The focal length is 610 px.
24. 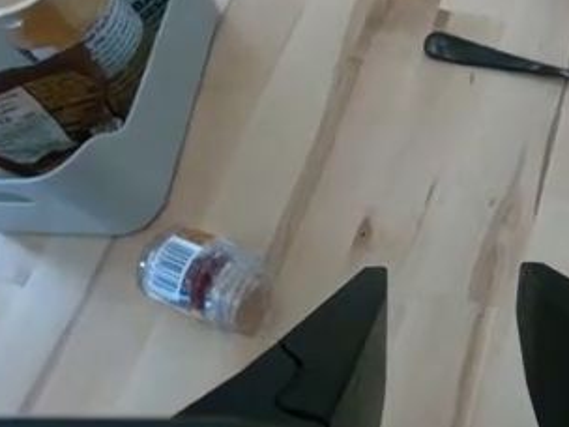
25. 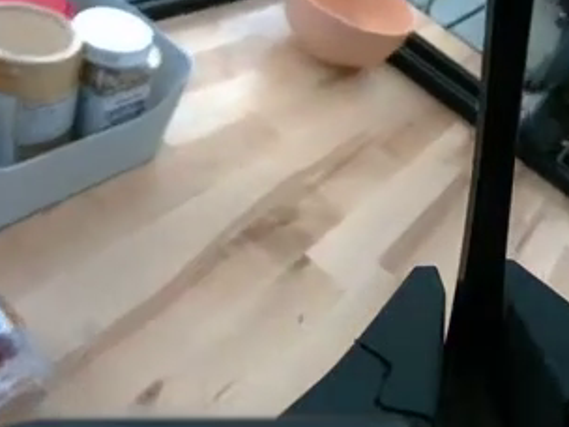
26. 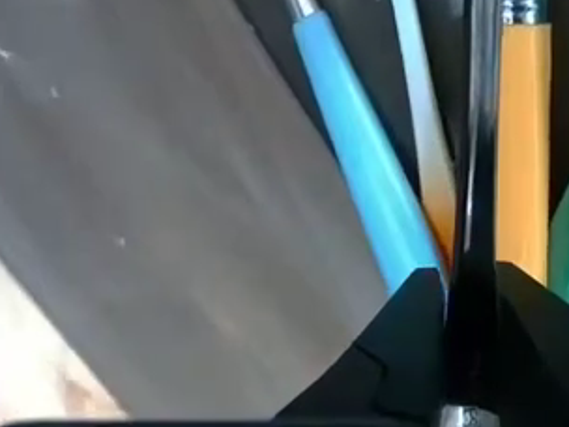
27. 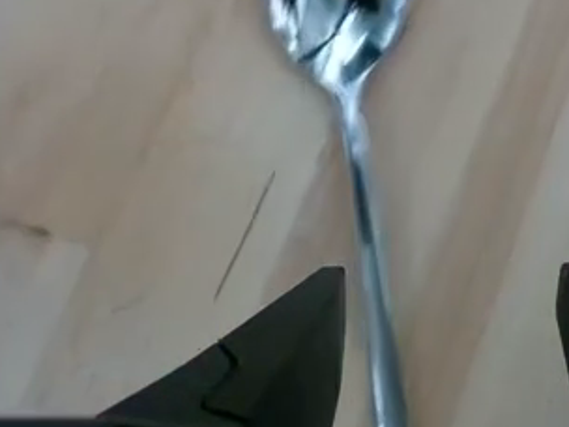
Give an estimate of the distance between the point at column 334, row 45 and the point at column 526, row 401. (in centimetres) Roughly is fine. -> 14
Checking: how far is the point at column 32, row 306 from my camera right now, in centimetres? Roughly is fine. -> 17
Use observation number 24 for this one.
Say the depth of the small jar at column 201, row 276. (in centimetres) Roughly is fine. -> 30
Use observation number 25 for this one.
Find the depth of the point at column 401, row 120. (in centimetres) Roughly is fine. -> 64
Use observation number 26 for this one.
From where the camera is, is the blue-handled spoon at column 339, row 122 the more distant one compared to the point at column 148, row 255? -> No
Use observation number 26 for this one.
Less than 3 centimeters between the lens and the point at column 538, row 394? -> No
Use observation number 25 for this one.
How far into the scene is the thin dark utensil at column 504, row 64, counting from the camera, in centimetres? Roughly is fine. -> 8
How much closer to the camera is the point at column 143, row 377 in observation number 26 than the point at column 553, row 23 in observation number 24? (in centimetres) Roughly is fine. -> 11
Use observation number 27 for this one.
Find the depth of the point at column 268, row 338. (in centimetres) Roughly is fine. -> 8
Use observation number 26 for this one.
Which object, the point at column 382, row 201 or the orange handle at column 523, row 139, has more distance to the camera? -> point at column 382, row 201
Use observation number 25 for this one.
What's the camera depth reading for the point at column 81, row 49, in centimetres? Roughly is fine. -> 37
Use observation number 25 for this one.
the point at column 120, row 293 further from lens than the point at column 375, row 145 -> No
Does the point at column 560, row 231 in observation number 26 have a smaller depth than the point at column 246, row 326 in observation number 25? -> Yes
